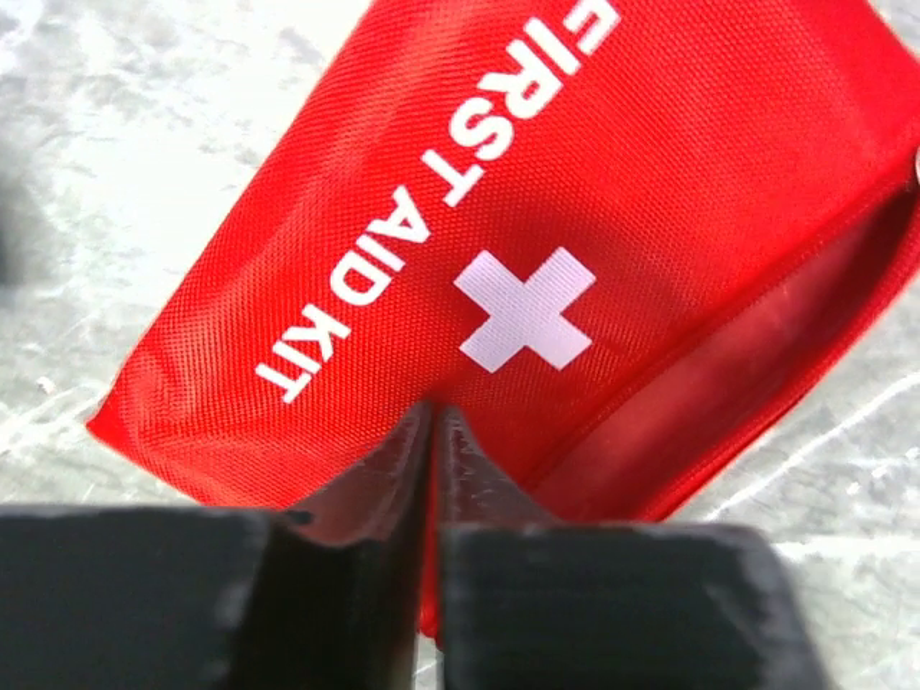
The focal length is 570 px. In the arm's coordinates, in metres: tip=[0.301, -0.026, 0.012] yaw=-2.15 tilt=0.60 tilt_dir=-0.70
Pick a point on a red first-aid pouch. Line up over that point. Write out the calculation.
Red first-aid pouch: pixel (601, 226)
Spot straight below the gripper: (435, 415)
Gap right in the image ≈ 0.039 m
Gap up in the image ≈ 0.050 m
Image right, in the arm's axes = (cos(yaw), sin(yaw)) = (cos(-2.15), sin(-2.15)) = (-0.547, -0.837)
Image up, in the arm's axes = (-sin(yaw), cos(yaw)) = (0.837, -0.547)
Move = gap right · image right + gap up · image up = 0.039 · (-0.547, -0.837) + 0.050 · (0.837, -0.547) = (0.021, -0.060) m
New position = tip + move = (0.301, -0.026) + (0.021, -0.060) = (0.322, -0.086) m
Distance to move = √(0.021² + (-0.060)²) = 0.064 m
Lined up before the move (within 0.02 m)? 0.064 ≥ 0.02, so no
